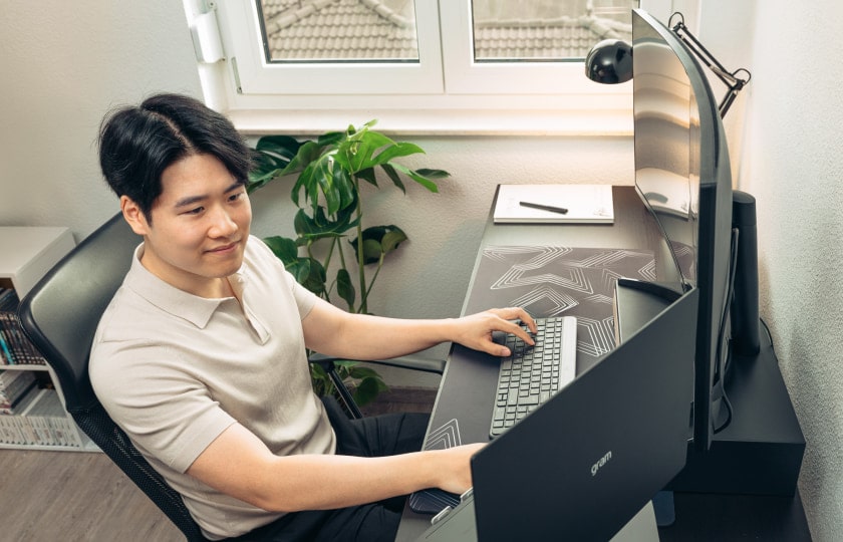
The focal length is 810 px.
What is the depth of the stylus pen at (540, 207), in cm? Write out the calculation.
Opposite edges: (519, 202), (567, 212)
Physical size across the line of sight ≈ 12.5 cm
Apparent size = sqrt((567 - 519)^2 + (212 - 202)^2) = 49 px
Depth = focal length * physical size / apparent size = 810 * 12.5 / 49 = 206.6 cm
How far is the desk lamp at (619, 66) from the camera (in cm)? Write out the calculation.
Opposite edges: (598, 43), (747, 85)
Physical size across the line of sight ≈ 33.8 cm
Apparent size = sqrt((747 - 598)^2 + (85 - 43)^2) = 155 px
Depth = focal length * physical size / apparent size = 810 * 33.8 / 155 = 176.6 cm
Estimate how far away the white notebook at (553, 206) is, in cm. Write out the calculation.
Opposite edges: (494, 205), (613, 205)
Physical size across the line of sight ≈ 30.6 cm
Apparent size = 613 - 494 = 119 px
Depth = focal length * physical size / apparent size = 810 * 30.6 / 119 = 208.3 cm
